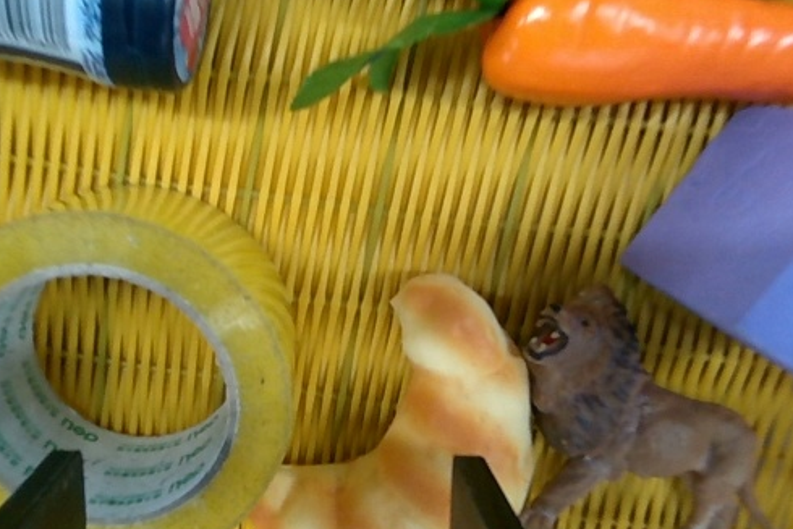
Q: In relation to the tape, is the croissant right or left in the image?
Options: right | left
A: right
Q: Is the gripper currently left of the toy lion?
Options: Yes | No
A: Yes
